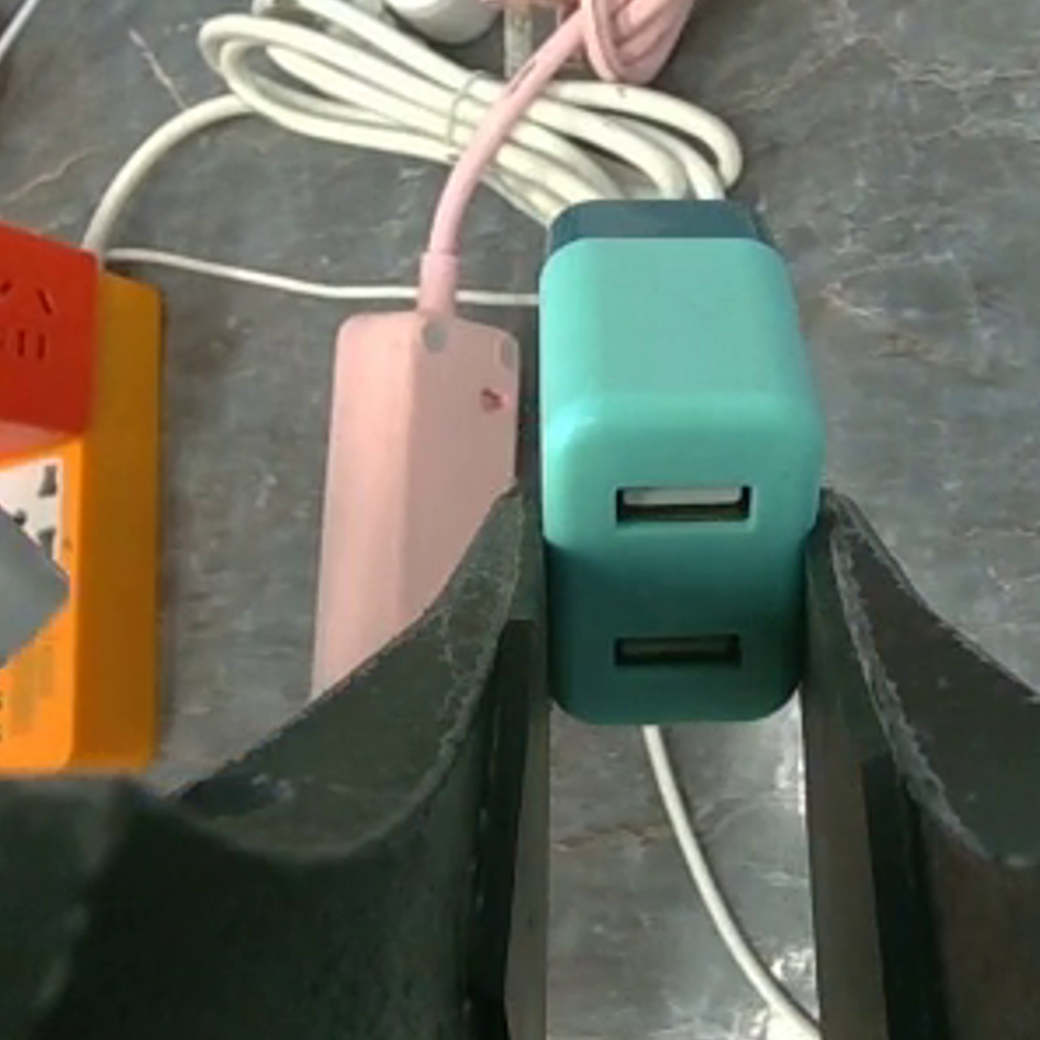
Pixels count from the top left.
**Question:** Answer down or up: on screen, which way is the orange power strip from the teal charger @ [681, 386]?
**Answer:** Down.

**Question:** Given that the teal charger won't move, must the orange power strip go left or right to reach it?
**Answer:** Right.

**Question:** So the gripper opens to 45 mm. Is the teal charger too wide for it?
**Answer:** No.

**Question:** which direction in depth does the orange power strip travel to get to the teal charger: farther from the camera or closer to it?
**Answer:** Closer.

